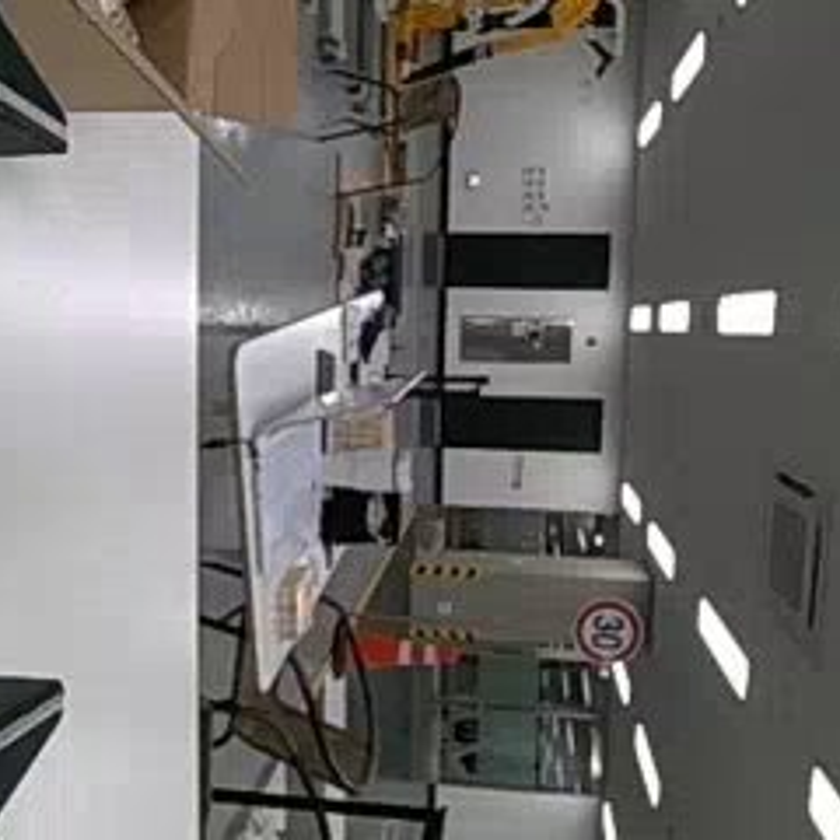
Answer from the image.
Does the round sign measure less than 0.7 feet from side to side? No.
